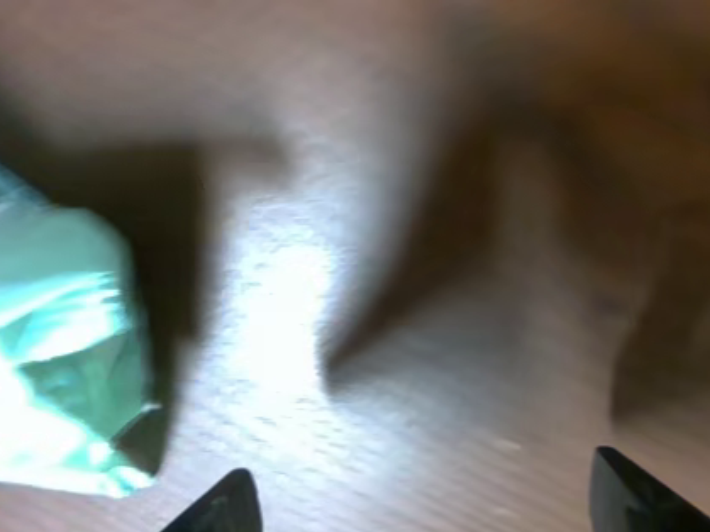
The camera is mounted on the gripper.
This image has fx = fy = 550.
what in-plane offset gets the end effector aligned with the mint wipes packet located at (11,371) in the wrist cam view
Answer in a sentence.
The horizontal and vertical correction to target the mint wipes packet located at (11,371) is 6.6 centimeters left and 2.3 centimeters up.
